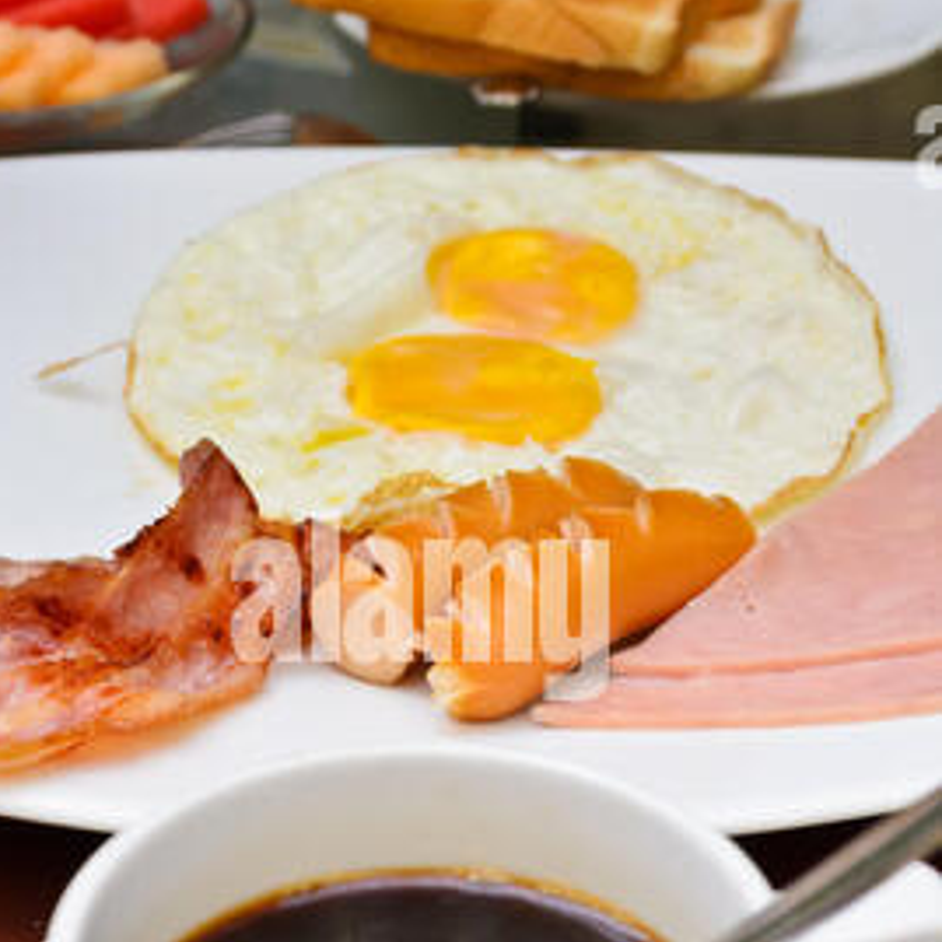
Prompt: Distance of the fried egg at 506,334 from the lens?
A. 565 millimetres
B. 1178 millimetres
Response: A

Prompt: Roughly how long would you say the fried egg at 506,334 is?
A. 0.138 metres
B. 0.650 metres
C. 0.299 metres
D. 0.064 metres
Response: A

